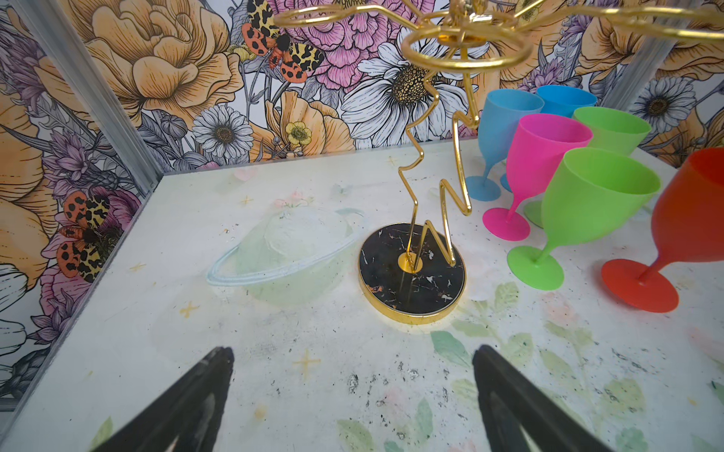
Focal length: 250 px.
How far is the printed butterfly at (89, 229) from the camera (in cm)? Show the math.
Physical span ≈ 13.9 cm
Opposite edges: (82, 278), (95, 196)
Apparent span = sqrt((95 - 82)^2 + (278 - 196)^2) = 83 px
Depth = focal length * physical span / apparent span = 250 * 13.9 / 83 = 41.9 cm
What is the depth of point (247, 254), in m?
0.419
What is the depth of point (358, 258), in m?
0.381
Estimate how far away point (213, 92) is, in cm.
53.0
